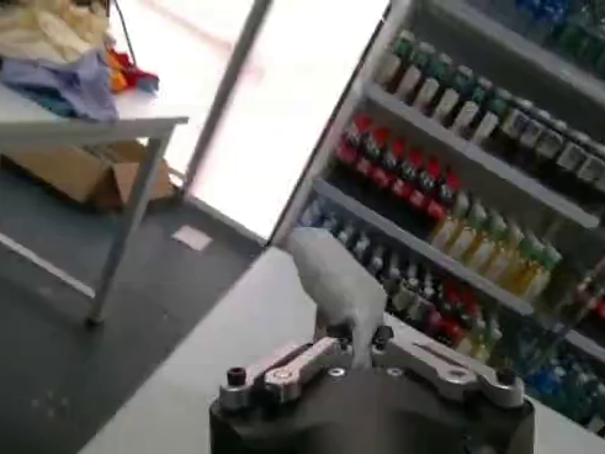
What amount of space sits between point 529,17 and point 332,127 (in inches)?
27.81

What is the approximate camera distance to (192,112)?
217.6 centimetres

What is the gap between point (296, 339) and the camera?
0.508 meters

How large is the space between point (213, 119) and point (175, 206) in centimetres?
51.3

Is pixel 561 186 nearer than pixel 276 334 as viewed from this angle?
No

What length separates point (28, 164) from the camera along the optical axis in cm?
186.0

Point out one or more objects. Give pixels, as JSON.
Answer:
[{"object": "grey cloth", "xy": [335, 283]}]

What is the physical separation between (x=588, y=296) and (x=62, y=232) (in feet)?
6.253

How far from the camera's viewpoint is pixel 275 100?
2.046 metres

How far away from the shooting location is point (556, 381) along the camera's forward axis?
4.495 ft

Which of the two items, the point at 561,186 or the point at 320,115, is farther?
the point at 320,115

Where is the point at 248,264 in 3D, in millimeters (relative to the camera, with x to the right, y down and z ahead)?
(-268, 190, 2069)

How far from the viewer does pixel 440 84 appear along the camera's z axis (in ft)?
4.255

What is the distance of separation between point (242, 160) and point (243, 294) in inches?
66.98

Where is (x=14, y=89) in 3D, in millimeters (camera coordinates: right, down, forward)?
(-494, -236, 738)

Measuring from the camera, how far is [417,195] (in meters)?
1.359

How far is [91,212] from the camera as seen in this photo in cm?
187.9

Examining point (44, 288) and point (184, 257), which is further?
point (184, 257)
